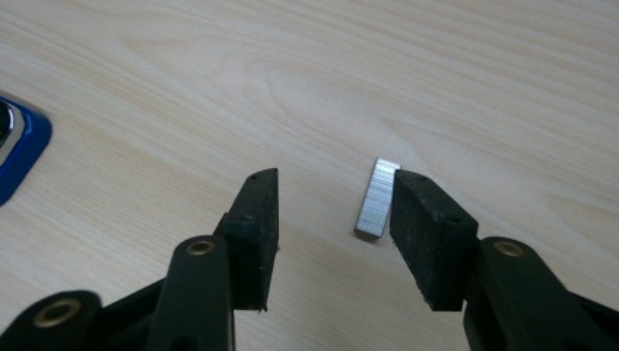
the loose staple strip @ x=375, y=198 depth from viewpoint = 148 mm
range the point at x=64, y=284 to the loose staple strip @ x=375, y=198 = 154 mm
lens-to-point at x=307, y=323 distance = 142 mm
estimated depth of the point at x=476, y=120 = 164 mm
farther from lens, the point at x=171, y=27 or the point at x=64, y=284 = the point at x=171, y=27
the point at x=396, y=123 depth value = 165 mm
